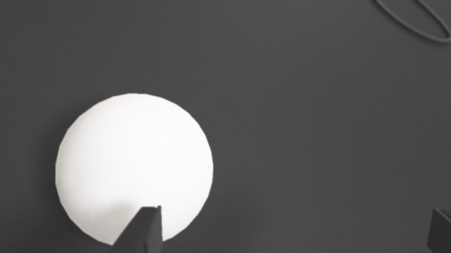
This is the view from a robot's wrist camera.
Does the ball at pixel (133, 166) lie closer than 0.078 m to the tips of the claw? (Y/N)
Y
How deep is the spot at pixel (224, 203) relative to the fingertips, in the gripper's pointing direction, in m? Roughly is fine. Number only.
0.09
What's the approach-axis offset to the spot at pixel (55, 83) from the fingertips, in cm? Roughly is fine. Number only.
9
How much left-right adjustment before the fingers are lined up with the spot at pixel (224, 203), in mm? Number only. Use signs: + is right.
-23
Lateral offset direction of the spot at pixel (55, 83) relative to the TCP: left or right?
left
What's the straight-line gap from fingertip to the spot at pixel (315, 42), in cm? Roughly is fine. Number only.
20
